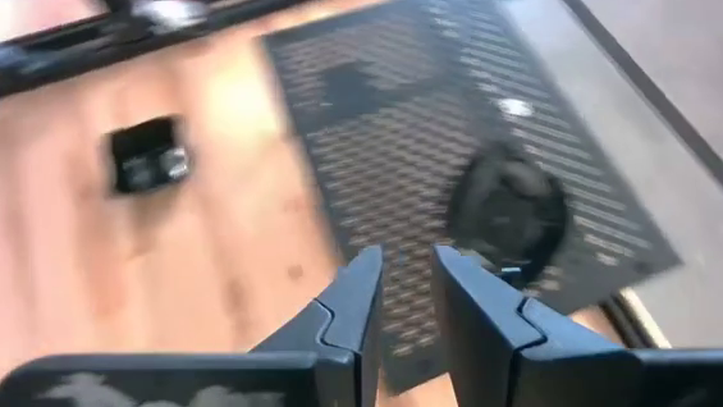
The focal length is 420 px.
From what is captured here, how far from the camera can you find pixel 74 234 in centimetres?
47.2

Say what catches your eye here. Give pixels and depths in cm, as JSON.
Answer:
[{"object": "round plate", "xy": [513, 206], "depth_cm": 30.6}]

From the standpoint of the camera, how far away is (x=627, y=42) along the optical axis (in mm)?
1630

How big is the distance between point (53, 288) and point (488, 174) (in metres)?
0.46

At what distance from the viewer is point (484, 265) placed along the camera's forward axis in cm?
29.0

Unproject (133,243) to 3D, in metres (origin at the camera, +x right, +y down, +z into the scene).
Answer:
(-0.250, 0.044, 0.466)

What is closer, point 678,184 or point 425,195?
point 425,195

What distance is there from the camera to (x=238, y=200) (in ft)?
1.59

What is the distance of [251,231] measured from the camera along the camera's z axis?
0.47 metres

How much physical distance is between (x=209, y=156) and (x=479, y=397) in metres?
0.49

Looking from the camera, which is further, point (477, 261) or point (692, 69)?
point (692, 69)

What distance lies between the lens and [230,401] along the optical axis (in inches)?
1.36

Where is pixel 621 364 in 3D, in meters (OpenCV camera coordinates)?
(0.024, 0.015, 0.038)

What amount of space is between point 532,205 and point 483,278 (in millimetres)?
245

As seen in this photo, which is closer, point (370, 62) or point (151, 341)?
point (370, 62)

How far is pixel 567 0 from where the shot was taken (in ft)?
5.71

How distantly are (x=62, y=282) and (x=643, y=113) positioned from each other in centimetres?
178.7

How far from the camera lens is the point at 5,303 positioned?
1.456ft
